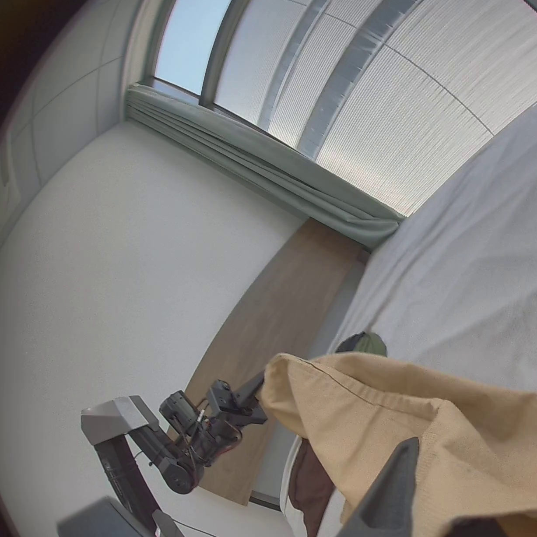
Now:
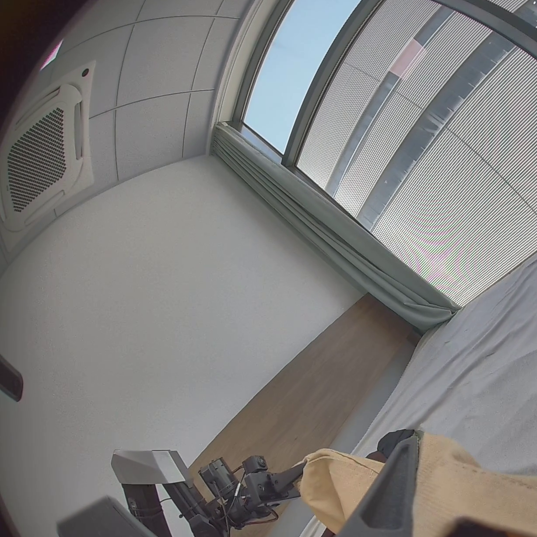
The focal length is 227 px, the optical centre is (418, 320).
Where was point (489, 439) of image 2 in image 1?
[431, 315]
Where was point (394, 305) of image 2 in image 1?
[337, 225]
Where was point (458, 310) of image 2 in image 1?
[404, 220]
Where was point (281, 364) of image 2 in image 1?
[230, 306]
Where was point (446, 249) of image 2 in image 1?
[384, 157]
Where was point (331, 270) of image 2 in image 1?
[267, 202]
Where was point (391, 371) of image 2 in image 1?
[344, 293]
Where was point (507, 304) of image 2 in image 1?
[448, 199]
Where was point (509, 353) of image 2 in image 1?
[449, 237]
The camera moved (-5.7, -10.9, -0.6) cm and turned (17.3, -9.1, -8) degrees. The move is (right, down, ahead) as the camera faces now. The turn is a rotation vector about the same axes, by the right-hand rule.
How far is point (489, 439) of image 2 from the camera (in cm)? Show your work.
Same point in image 1: (431, 315)
Lens distortion: too large to triangulate
Depth ≈ 40.3 cm
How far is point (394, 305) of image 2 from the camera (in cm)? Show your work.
Same point in image 1: (337, 225)
Lens distortion: too large to triangulate
Depth ≈ 138.5 cm
